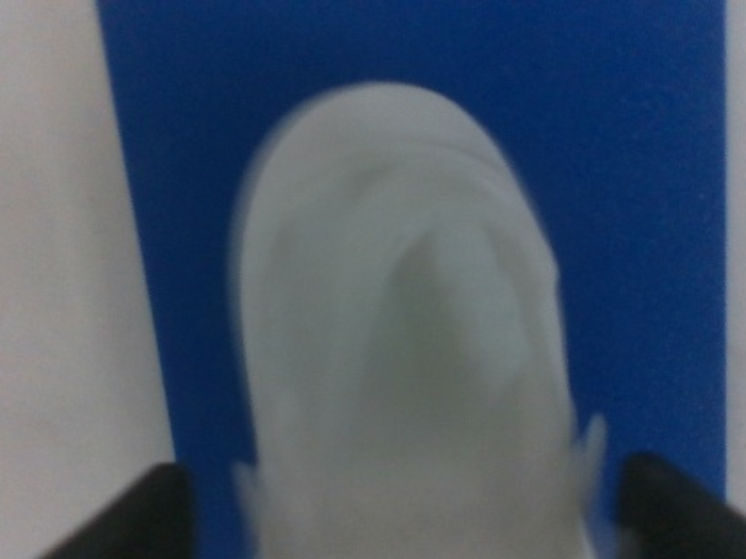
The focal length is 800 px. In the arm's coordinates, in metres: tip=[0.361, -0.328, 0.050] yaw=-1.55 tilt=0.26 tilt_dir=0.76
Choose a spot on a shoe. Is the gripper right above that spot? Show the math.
Shoe: at (411, 338)
Going straight down, the gripper lands at: (426, 461)
Offset right in the image: about -0.002 m
Offset up in the image: about 0.022 m
Image right, in the arm's axes = (cos(yaw), sin(yaw)) = (cos(-1.55), sin(-1.55)) = (0.021, -1.000)
Image up, in the arm's axes = (-sin(yaw), cos(yaw)) = (1.000, 0.021)
Move = offset right * image right + offset up * image up = -0.002 * (0.021, -1.000) + 0.022 * (1.000, 0.021) = (0.022, 0.002) m
New position = tip + move = (0.361, -0.328) + (0.022, 0.002) = (0.383, -0.326) m
Distance to move = sqrt(0.022^2 + 0.002^2) = 0.022 m
Lined up (within 0.02 m)? 0.022 >= 0.02, so no
